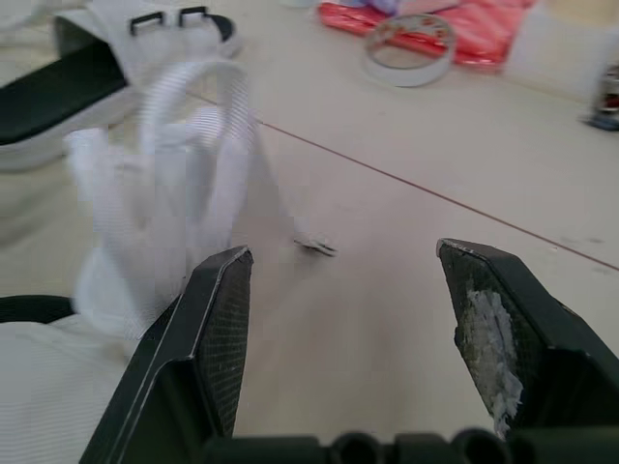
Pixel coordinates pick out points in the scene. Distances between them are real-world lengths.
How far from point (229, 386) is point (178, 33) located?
0.334m

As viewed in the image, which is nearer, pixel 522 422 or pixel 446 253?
pixel 522 422

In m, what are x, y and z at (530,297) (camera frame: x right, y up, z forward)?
(0.038, -0.011, 0.064)

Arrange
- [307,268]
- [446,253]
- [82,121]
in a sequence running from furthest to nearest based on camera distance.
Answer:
[82,121], [307,268], [446,253]

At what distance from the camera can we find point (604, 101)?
29.9cm

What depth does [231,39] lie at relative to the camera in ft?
1.234

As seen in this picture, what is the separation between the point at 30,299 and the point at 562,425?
0.217 metres

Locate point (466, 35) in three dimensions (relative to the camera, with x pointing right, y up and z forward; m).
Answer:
(0.153, 0.195, 0.358)

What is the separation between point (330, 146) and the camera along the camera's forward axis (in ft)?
0.909

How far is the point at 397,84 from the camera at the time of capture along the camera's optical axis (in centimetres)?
33.6

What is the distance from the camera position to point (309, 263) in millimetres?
205

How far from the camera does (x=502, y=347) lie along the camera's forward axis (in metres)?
0.067

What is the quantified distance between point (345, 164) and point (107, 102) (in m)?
0.196

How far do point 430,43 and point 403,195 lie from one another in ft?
0.639

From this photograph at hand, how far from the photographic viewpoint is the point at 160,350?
6.0cm

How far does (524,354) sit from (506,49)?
368 millimetres

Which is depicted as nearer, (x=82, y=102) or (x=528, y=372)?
(x=528, y=372)

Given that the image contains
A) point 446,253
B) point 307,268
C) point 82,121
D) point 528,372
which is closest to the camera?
point 528,372

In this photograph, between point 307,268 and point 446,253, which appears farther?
point 307,268

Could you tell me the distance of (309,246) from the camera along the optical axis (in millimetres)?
211

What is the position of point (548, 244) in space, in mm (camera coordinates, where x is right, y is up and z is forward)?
(139, -5, 215)

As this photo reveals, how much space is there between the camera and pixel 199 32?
0.335 m
